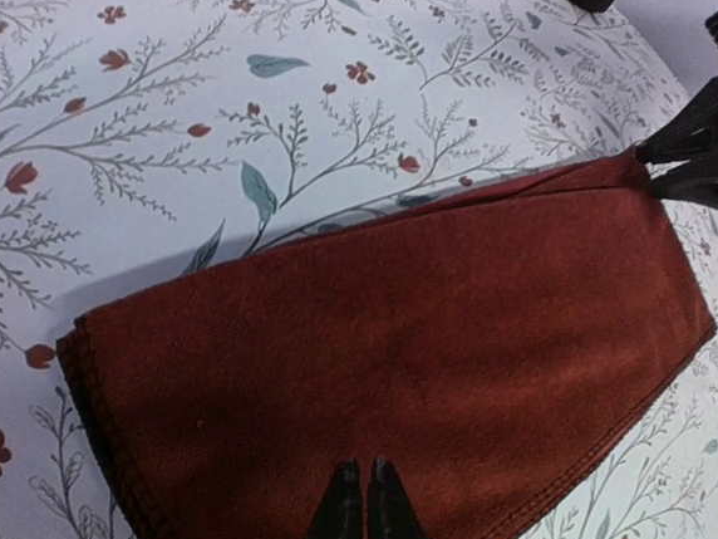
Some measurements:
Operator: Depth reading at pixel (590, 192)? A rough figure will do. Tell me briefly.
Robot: Estimated at 22 centimetres.
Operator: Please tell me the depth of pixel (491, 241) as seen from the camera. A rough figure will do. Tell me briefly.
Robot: Looks like 17 centimetres.
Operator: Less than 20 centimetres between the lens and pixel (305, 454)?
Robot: yes
